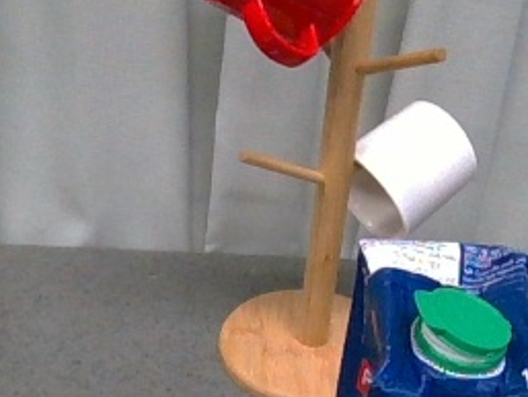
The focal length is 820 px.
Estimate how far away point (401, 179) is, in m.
0.50
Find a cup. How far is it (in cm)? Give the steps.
Pixel: (418, 159)
Edge pixels: (374, 130), (436, 206)
Span in the image = sqrt((436 - 374)^2 + (206 - 130)^2) = 98 px
Physical span: about 6.2 cm
Distance from the camera = focal length * physical span / span in the image = 820 * 6.2 / 98 = 51.9 cm
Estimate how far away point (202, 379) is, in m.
0.56
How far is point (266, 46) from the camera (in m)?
0.40
